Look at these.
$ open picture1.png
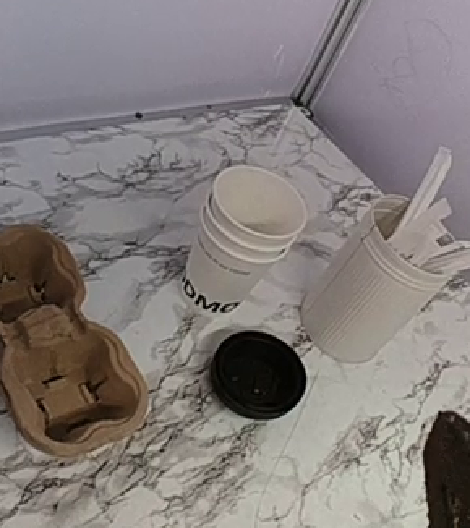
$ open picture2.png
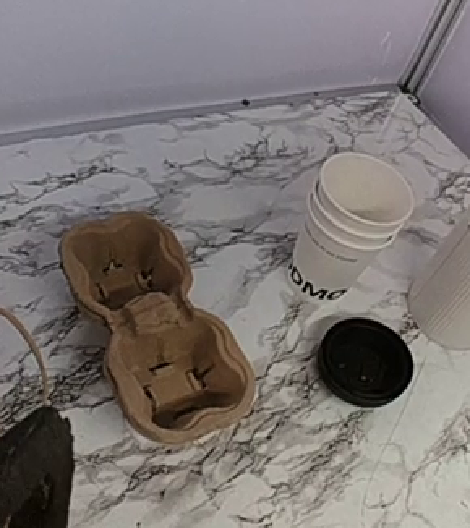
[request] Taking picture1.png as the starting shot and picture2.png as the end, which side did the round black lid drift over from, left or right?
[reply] left
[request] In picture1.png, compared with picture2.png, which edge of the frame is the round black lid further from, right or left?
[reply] right
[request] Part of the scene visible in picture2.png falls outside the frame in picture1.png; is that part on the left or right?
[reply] left
